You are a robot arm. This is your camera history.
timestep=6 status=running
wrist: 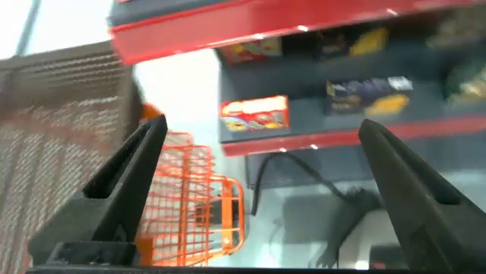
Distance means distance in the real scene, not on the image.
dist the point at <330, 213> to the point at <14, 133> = 40.0 inches
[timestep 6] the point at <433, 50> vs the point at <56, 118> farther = The point at <433, 50>
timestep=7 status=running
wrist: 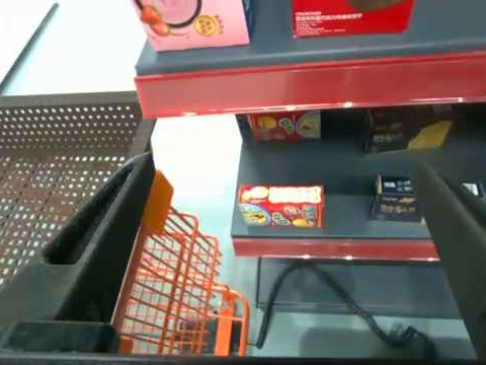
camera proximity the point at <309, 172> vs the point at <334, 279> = The point at <309, 172>
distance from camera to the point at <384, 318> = 39.7 inches
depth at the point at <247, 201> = 26.2 inches
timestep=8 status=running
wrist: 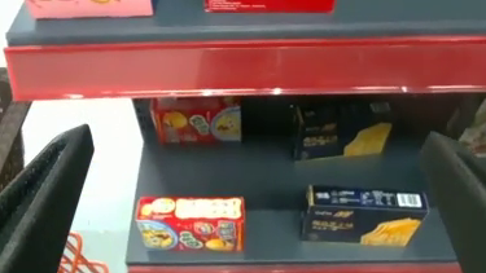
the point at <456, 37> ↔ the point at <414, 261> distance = 18.1 inches
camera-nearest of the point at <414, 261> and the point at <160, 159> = The point at <414, 261>
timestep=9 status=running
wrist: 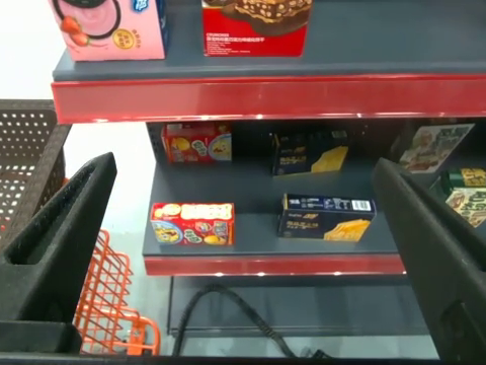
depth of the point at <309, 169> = 31.2 inches
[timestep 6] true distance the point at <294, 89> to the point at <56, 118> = 21.5 inches
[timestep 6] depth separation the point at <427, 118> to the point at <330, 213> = 17.5 inches
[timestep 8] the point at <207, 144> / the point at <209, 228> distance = 8.2 inches
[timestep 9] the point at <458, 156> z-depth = 32.0 inches
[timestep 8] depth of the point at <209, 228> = 26.1 inches
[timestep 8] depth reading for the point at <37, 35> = 12.5 inches
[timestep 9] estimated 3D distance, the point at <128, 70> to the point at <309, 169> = 21.7 inches
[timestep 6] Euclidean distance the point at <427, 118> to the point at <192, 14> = 23.4 inches
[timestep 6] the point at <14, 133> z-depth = 16.6 inches
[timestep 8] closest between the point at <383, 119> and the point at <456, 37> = The point at <456, 37>
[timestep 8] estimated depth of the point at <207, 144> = 32.4 inches
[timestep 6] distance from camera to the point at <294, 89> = 27.1 inches
